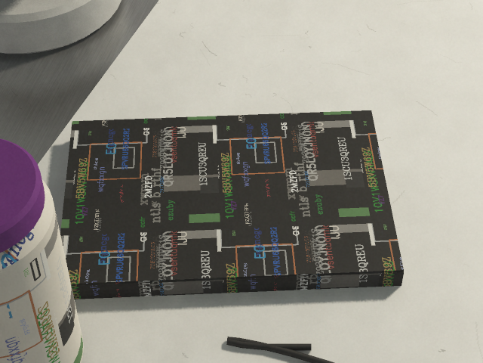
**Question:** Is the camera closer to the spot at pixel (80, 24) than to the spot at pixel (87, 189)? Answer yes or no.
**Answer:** no

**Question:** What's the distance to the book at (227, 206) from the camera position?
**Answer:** 0.590 meters

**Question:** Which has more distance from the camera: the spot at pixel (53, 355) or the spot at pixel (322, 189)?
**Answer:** the spot at pixel (322, 189)

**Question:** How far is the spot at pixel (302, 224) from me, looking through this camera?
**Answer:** 0.579 meters

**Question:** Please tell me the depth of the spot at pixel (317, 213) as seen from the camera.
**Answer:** 0.585 meters

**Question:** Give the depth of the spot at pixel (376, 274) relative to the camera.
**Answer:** 0.556 meters

